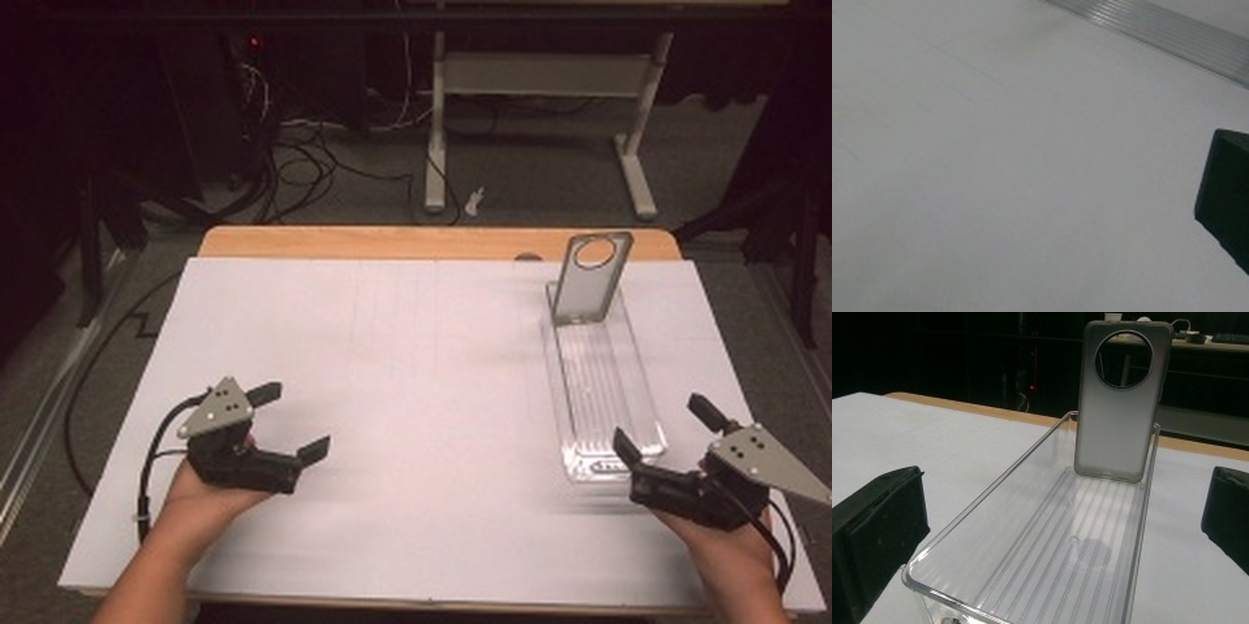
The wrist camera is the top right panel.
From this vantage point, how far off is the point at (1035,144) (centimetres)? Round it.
25 cm, roughly.
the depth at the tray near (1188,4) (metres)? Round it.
I'd estimate 0.43 m.
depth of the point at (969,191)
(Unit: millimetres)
Looks like 207 mm.
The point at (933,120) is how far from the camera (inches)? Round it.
Somewhere near 10 in.
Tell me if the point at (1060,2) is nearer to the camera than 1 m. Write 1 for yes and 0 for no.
1
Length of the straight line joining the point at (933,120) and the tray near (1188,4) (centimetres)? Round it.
Approximately 31 cm.
